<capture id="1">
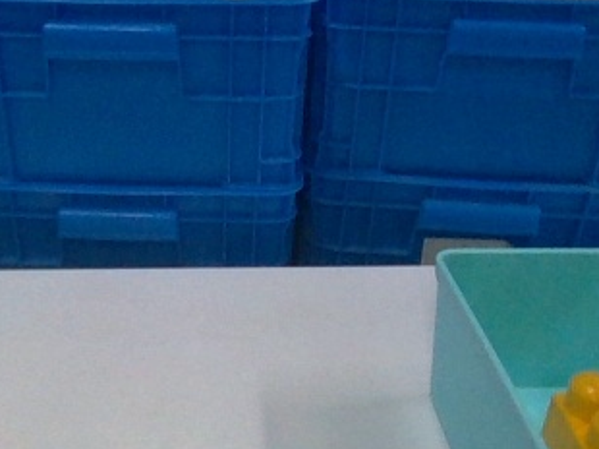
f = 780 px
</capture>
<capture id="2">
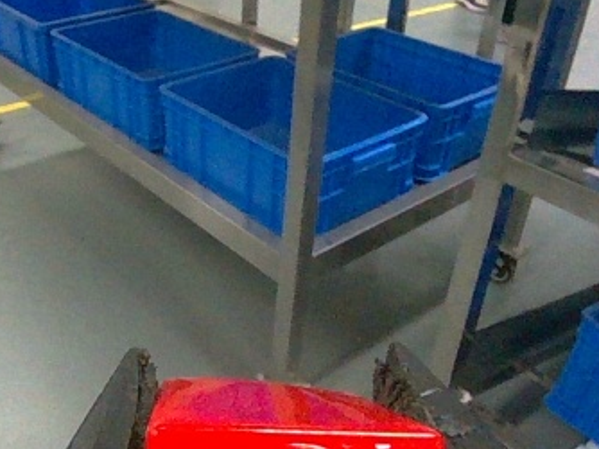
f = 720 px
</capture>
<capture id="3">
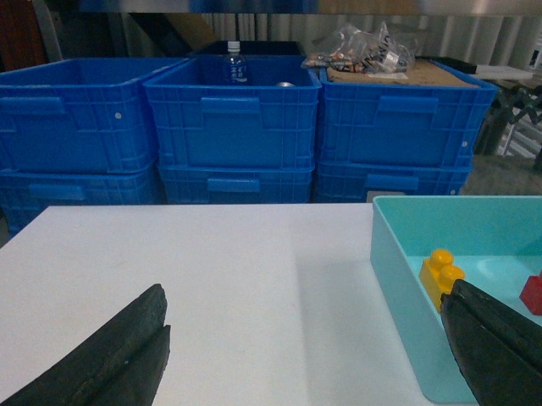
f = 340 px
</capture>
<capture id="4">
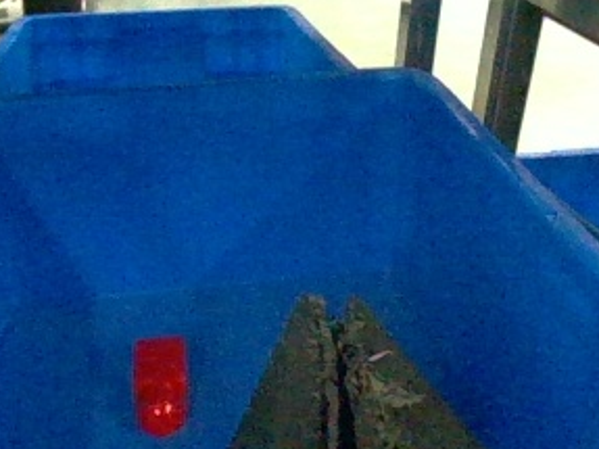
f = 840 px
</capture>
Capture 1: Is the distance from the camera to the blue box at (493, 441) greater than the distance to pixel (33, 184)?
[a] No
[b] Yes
a

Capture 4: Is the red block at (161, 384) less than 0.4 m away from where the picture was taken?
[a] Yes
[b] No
b

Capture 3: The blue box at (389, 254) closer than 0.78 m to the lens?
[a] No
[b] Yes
b

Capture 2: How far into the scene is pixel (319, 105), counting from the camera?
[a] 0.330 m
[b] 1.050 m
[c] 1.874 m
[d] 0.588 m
b

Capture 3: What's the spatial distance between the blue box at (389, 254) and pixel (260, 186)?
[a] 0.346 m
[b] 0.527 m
a

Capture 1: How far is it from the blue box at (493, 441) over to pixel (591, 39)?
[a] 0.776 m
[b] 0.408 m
b

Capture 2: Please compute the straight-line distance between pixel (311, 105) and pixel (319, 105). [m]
0.014 m

